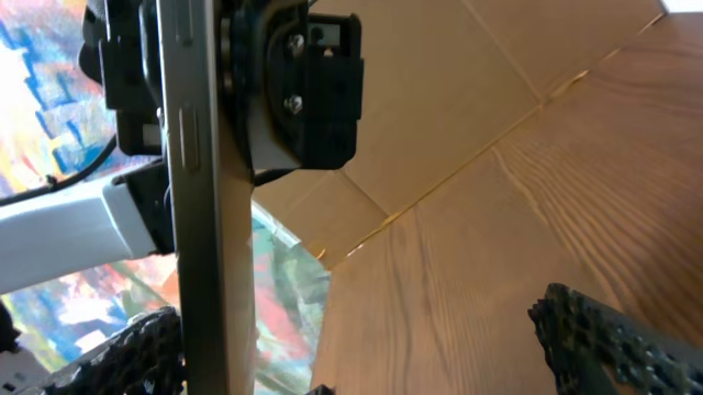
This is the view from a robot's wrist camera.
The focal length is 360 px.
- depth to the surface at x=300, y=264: 90.7 centimetres
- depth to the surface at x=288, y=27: 11.3 centimetres
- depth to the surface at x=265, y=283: 94.5 centimetres
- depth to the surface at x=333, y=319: 68.5 centimetres
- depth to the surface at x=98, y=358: 6.8 centimetres
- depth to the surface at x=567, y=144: 52.4 centimetres
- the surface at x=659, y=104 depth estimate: 44.4 centimetres
